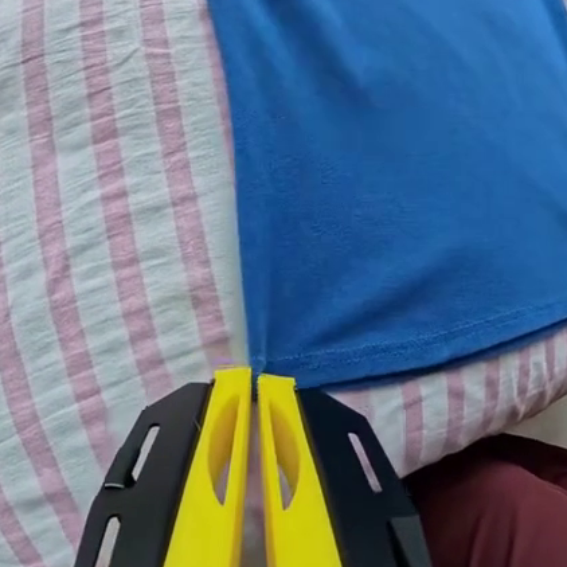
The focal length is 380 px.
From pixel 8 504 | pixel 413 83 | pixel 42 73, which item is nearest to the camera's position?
pixel 8 504

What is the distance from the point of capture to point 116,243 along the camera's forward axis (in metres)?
0.191

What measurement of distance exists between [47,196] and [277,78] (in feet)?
0.494

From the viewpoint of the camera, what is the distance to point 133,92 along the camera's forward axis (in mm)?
201

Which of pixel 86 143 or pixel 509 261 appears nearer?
pixel 86 143

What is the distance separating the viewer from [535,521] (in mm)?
236

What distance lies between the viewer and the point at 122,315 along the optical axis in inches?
7.32

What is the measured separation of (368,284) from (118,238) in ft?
0.469

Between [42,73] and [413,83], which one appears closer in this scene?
[42,73]

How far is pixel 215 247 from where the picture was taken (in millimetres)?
206

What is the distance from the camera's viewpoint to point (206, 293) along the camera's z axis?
0.661 ft

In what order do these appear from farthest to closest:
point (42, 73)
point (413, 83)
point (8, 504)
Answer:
point (413, 83), point (42, 73), point (8, 504)

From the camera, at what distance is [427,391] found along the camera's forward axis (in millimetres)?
235

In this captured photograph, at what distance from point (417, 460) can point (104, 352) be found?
0.218 m

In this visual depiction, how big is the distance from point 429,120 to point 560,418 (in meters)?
1.623

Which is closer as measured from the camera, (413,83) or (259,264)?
(259,264)

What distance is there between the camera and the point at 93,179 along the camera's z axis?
0.629 ft

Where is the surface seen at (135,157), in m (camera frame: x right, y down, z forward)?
(-0.080, -0.073, 0.200)

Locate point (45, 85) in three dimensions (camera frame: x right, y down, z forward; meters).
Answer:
(-0.133, -0.126, 0.185)

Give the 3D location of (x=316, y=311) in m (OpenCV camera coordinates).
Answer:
(0.019, 0.015, 0.212)

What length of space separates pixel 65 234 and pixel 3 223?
0.124 feet

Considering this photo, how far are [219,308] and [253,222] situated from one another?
50 mm

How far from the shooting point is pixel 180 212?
0.203 m
